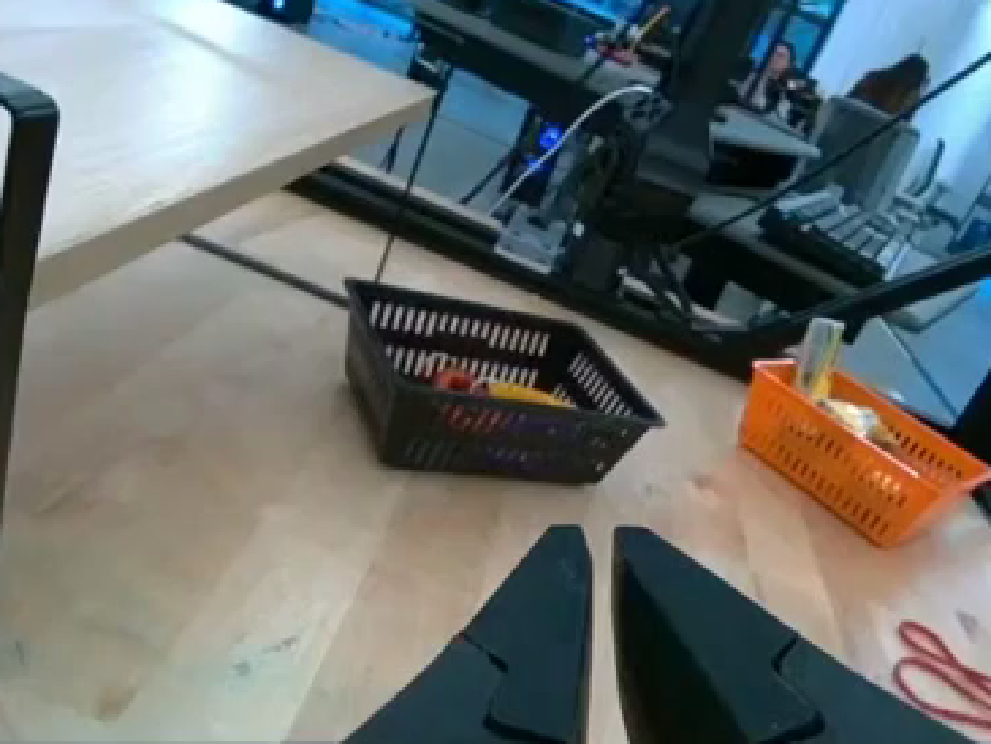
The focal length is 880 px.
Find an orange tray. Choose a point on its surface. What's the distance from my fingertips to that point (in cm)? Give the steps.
Where the fingertips would meet: pixel (596, 557), depth ≈ 11.0 cm
Orange tray: pixel (883, 490), depth ≈ 55.0 cm
Forward = object depth - fingertip depth = 55.0 - 11.0 = 44.0 cm
Right of the fingertips ≈ 22.2 cm
Down from the fingertips ≈ 3.5 cm
Distance = √(forward² + right² + down²) = √(44.0² + 22.2² + 3.5²) = 49.4 cm
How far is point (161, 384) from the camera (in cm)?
41.7
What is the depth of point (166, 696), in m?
0.271
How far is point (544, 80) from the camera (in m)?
1.142
